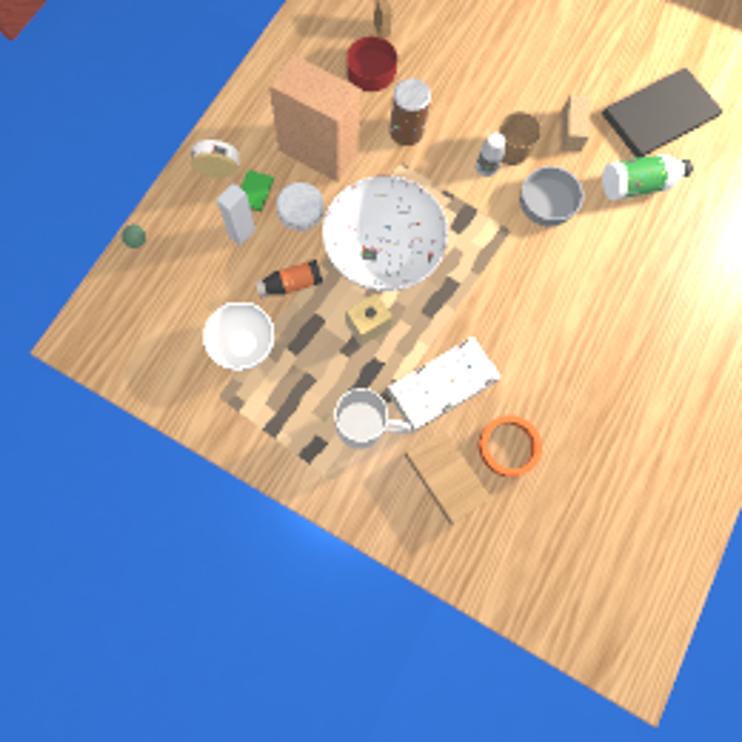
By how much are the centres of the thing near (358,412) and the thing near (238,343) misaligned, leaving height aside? 25 cm.
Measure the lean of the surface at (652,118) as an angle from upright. 90°.
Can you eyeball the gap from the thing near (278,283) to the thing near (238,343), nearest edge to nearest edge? 3 cm.
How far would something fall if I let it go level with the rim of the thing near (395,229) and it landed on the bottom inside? 7 cm.
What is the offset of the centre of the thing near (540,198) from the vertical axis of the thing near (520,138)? 12 cm.
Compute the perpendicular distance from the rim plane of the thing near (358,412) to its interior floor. 10 cm.
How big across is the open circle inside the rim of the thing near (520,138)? 7 cm.
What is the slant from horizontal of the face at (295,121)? 90°.
